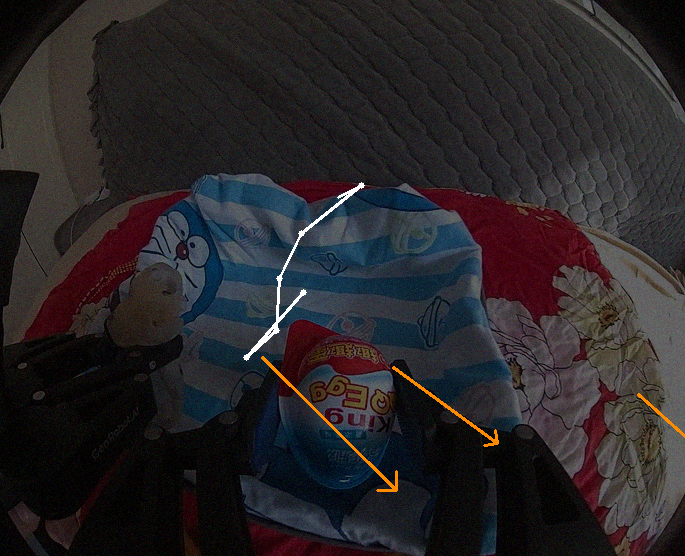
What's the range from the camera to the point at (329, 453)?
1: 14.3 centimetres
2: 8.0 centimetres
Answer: 2
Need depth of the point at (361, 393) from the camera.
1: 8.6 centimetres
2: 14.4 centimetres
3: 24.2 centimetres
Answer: 1
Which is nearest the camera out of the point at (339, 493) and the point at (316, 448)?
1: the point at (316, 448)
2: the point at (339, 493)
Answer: 1
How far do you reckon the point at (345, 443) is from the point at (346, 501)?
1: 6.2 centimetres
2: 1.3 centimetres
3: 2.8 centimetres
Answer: 1
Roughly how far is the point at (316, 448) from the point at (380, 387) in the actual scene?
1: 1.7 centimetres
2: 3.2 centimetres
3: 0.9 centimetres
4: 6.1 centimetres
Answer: 2
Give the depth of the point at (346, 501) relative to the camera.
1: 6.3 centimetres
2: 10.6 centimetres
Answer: 2
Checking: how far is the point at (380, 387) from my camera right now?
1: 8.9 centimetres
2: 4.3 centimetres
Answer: 1
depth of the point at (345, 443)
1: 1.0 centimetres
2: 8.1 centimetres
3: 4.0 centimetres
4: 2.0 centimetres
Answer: 2
